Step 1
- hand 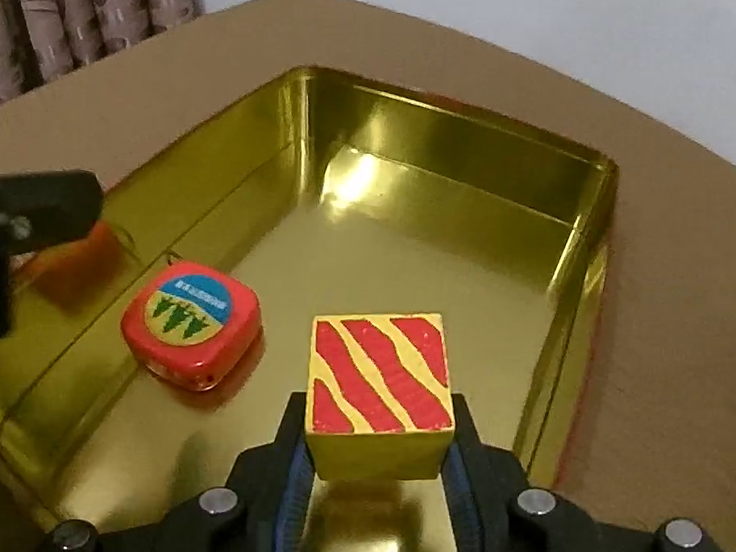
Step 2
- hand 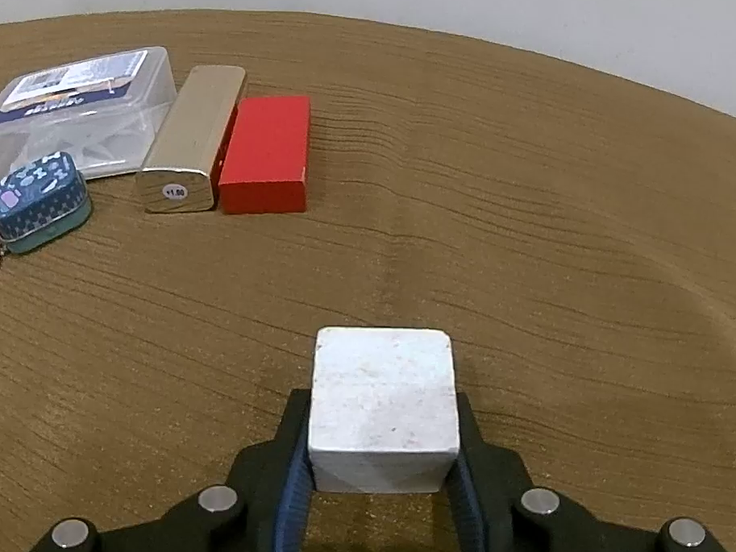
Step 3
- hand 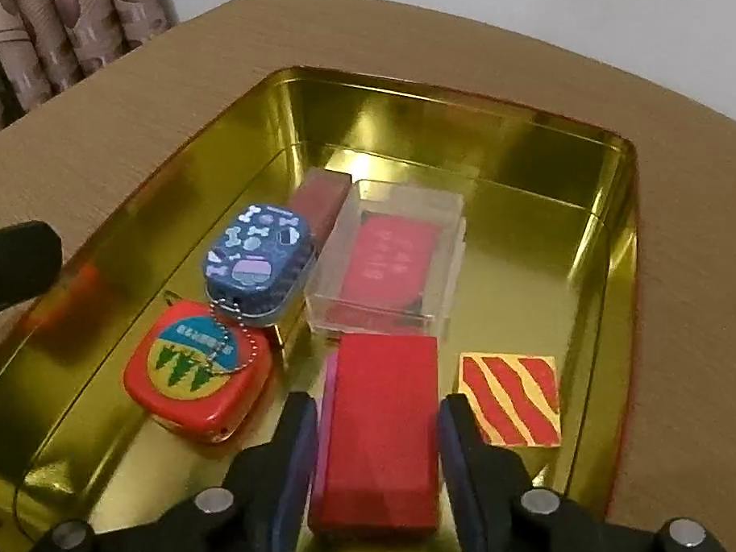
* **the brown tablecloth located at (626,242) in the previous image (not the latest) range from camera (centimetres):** 17.0
